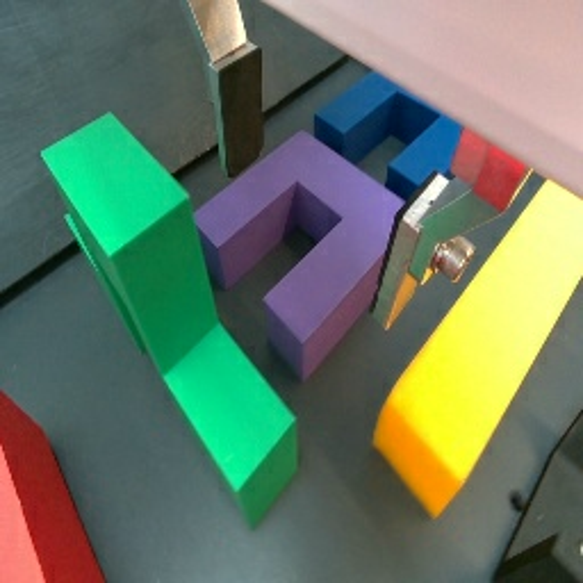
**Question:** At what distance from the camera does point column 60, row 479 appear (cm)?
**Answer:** about 16.7 cm

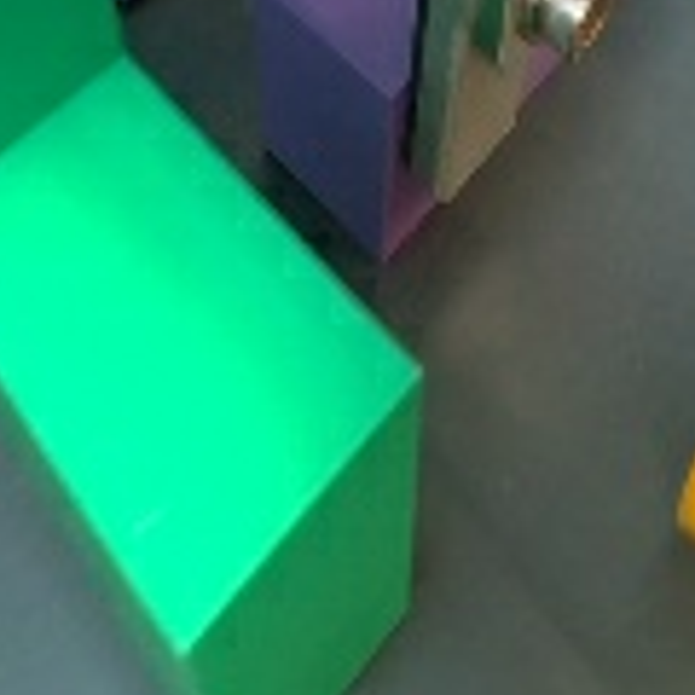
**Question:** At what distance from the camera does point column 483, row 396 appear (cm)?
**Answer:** about 14.1 cm

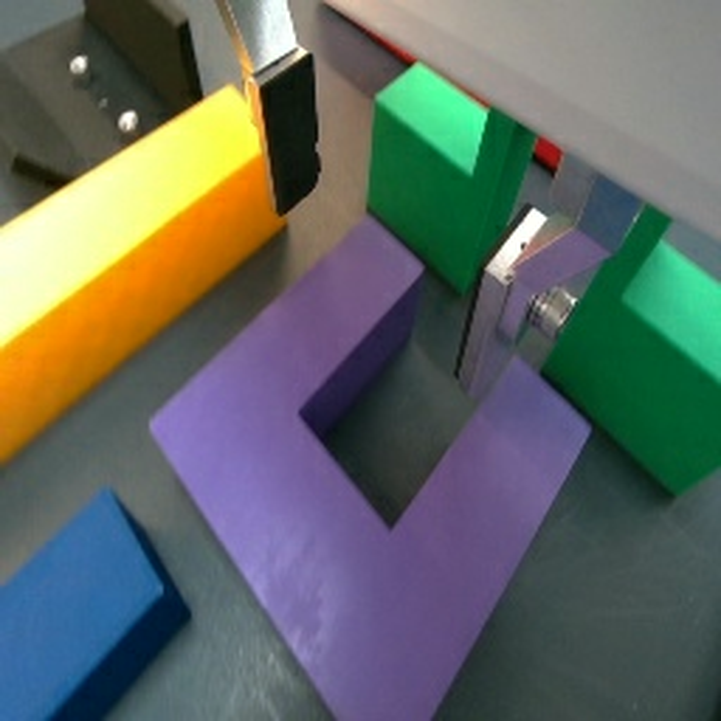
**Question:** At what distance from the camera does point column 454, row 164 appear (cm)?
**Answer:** about 16.9 cm

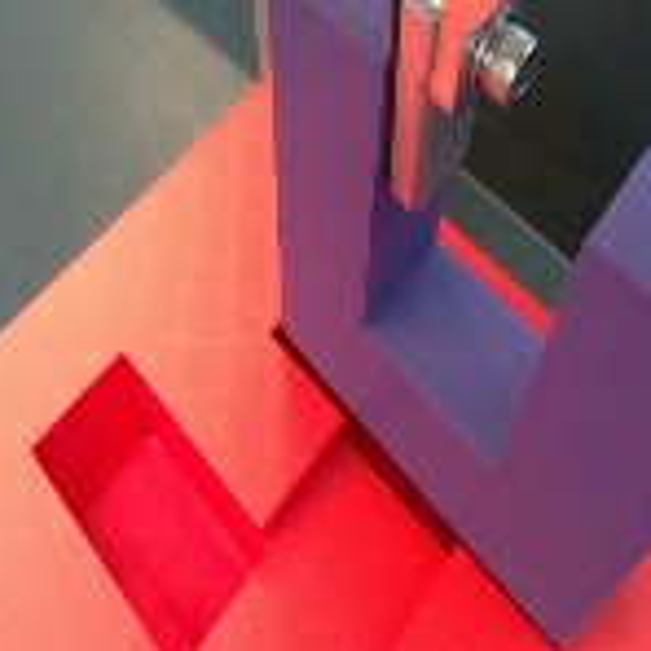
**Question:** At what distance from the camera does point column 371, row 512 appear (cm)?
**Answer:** about 20.1 cm

